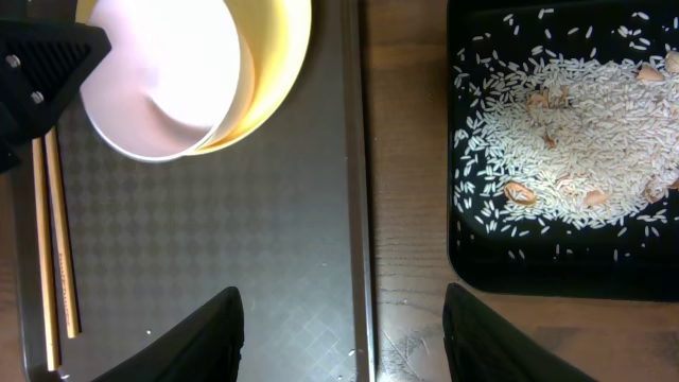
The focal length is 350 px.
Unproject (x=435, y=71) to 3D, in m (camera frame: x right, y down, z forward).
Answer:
(0.067, -0.080, 0.232)

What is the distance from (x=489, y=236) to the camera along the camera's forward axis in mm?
229

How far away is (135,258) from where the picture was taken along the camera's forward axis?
0.921ft

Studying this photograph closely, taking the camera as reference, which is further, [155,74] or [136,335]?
[136,335]

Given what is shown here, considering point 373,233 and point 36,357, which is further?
point 36,357

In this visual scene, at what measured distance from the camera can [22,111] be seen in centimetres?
18.2

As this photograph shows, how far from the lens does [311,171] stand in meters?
0.25

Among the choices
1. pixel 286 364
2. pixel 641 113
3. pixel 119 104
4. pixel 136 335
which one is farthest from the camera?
pixel 136 335

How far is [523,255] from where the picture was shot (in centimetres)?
22.5

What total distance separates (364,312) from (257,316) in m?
0.08

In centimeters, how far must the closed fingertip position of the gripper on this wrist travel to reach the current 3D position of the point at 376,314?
16.6

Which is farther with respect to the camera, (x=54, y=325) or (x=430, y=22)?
(x=54, y=325)

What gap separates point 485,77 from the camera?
0.22 metres

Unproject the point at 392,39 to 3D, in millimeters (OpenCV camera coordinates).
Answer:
(38, -103, 236)

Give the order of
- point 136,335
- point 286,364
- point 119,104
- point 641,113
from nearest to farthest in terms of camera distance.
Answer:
1. point 641,113
2. point 119,104
3. point 286,364
4. point 136,335

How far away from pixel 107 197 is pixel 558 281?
1.121 ft

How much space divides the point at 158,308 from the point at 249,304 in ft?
0.27

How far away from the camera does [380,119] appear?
0.24m

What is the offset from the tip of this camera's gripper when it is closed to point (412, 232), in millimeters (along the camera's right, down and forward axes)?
(53, -4, 146)

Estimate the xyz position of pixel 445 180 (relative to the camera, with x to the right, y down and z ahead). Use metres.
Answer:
(0.074, -0.006, 0.235)

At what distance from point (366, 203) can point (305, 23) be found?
13.0 centimetres

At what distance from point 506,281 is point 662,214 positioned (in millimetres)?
100

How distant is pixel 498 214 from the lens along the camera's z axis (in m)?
0.23

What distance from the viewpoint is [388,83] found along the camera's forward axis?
9.36 inches

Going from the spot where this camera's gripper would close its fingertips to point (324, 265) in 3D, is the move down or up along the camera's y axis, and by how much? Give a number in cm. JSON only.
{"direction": "down", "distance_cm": 2.1}

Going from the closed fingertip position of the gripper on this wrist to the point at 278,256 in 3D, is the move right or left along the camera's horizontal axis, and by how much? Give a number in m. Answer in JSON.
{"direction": "left", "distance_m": 0.043}
